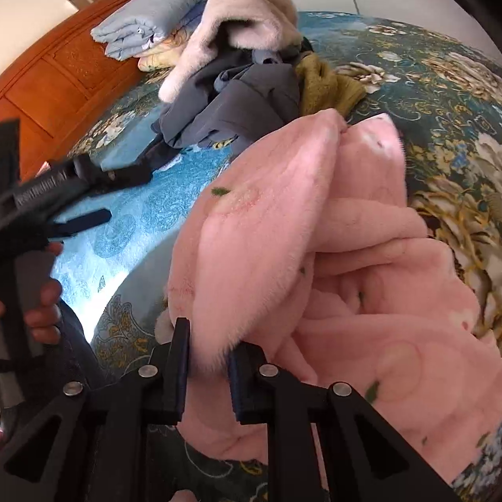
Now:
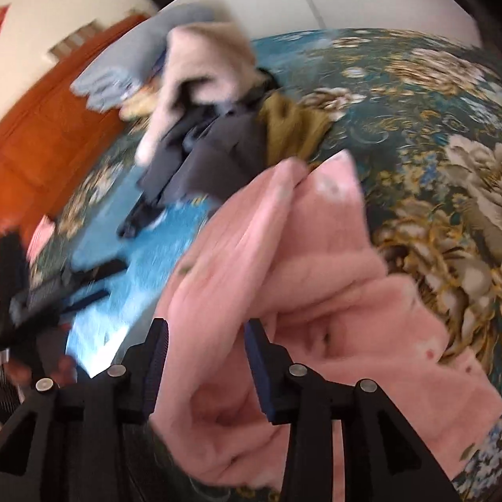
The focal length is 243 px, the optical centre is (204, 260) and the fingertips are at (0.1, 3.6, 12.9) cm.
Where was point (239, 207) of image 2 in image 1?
[280, 142]
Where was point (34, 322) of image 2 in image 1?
[19, 230]
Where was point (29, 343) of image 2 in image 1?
[6, 268]
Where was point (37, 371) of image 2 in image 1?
[12, 308]
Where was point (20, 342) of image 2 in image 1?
out of view
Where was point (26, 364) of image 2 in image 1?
out of view
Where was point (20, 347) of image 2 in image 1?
out of view
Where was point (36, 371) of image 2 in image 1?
[11, 309]
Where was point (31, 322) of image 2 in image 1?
[16, 229]
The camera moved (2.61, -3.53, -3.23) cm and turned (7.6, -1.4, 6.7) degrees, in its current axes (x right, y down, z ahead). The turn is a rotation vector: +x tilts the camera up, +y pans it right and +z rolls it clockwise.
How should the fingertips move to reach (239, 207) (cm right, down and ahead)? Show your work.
Match in image 1: (280, 142)
Lens distortion: too large to triangulate
Estimated depth ~ 15.9 cm
Right of the camera ~ 2.4 cm
Down from the camera ~ -3.6 cm
From the fingertips = (right, down, depth) - fingertips = (2.4, -3.6, 15.9) - (0.1, 3.6, 12.9) = (2.3, -7.2, 3.0) cm
If I closed now, would that point be between the fingertips? no
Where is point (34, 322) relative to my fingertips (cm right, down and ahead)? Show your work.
Match in image 1: (19, 230)
Lens distortion: too large to triangulate
Estimated depth ~ 15.7 cm
Right of the camera ~ -13.8 cm
Down from the camera ~ 5.0 cm
From the fingertips = (right, down, depth) - fingertips = (-13.8, 5.0, 15.7) - (0.1, 3.6, 12.9) = (-13.9, 1.4, 2.8) cm
If I closed now, would that point be between the fingertips? no
